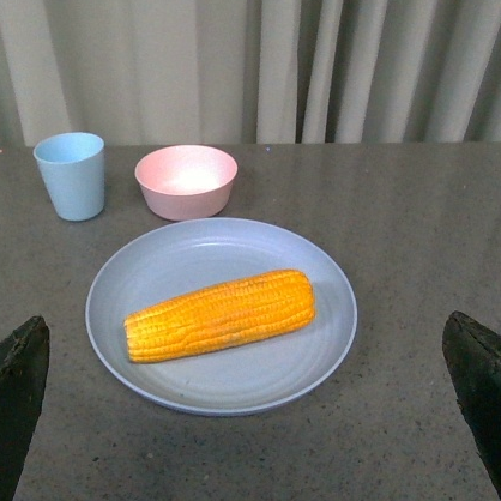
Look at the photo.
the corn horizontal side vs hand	Right.
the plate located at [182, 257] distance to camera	18.9 inches.
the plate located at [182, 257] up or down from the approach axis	Down.
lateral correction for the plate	Left.
